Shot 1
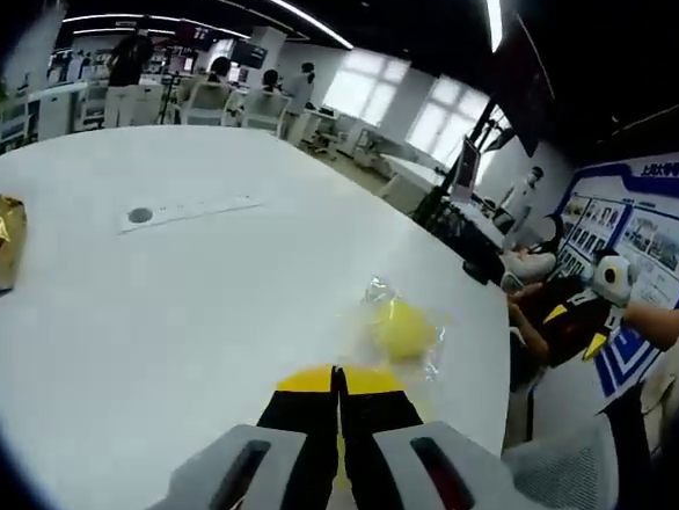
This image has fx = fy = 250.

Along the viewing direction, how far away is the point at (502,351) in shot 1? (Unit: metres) Approximately 0.39 m
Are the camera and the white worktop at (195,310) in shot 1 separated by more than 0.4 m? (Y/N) N
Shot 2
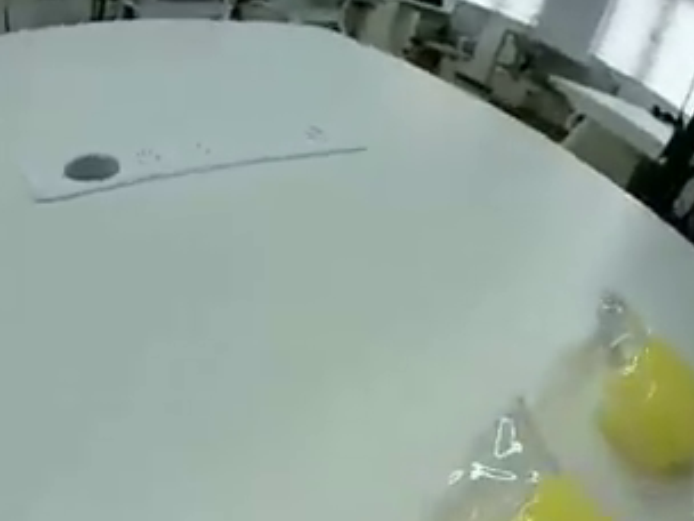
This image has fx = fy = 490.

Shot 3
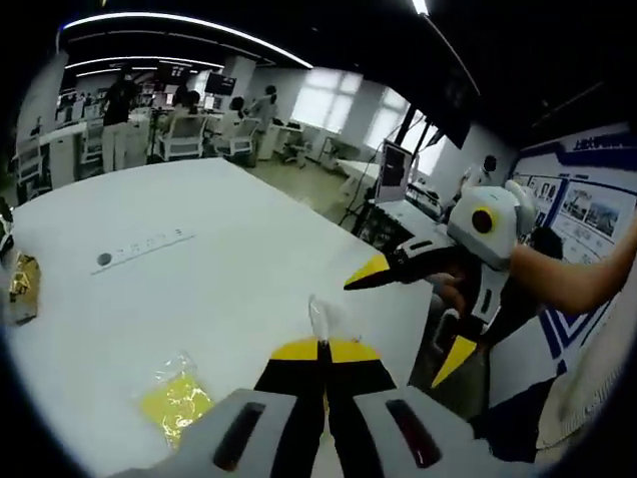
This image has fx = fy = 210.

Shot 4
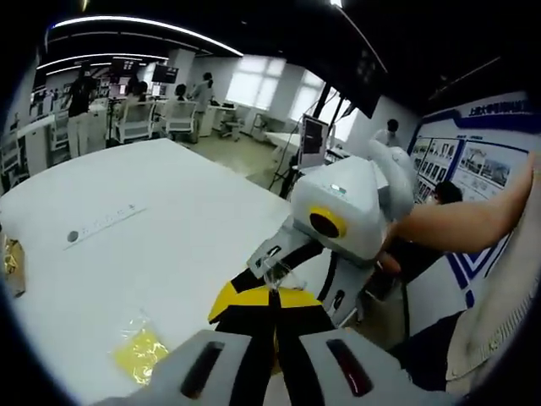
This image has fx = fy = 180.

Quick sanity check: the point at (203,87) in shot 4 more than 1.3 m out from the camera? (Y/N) Y
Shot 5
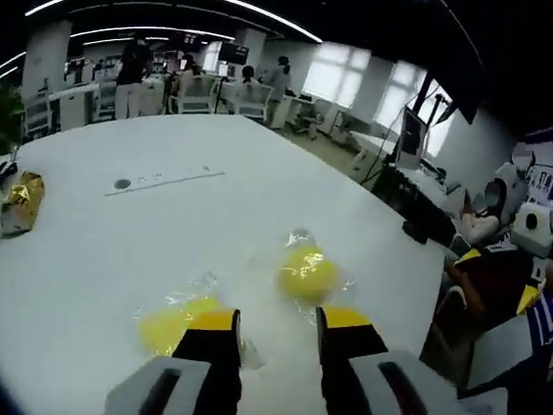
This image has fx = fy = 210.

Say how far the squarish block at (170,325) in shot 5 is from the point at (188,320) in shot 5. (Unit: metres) Approximately 0.02 m
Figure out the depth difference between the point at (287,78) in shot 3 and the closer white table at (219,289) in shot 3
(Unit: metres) Approximately 4.26 m
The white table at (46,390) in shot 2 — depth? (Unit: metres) Approximately 0.17 m
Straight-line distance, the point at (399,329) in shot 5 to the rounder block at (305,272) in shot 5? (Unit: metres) Approximately 0.20 m
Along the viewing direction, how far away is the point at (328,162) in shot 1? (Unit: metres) Approximately 4.11 m
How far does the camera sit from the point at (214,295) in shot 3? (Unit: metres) Approximately 0.36 m
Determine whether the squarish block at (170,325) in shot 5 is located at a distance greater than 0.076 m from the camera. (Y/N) Y
